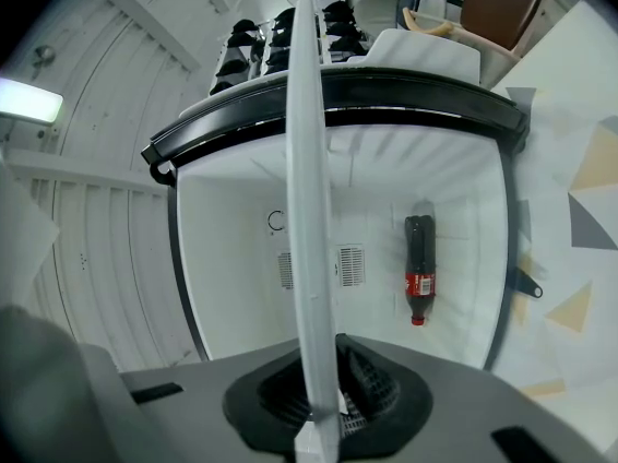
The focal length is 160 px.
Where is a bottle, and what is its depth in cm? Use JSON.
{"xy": [418, 268], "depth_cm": 30.3}
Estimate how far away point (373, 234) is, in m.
0.354
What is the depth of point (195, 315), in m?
0.184
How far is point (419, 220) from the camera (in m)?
0.292
